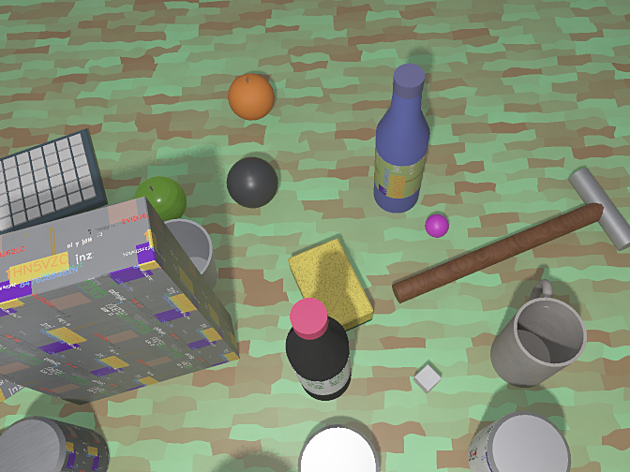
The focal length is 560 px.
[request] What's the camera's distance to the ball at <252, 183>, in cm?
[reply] 70
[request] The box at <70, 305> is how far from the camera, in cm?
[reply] 42
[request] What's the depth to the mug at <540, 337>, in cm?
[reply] 65
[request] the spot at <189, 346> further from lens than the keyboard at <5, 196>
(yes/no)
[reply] No
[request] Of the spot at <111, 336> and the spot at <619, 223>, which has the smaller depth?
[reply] spot at <111, 336>
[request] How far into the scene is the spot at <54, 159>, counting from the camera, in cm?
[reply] 79
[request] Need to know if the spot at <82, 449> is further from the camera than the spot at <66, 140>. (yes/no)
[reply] No
